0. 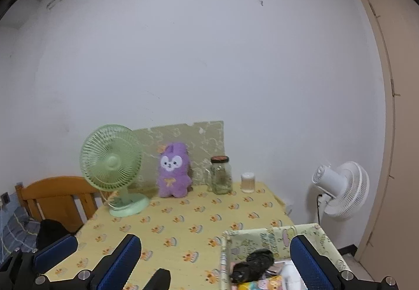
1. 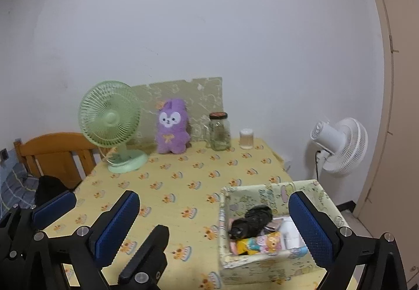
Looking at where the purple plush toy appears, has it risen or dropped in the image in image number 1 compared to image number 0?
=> risen
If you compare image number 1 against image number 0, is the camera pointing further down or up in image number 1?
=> down
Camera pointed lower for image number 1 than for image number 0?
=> yes
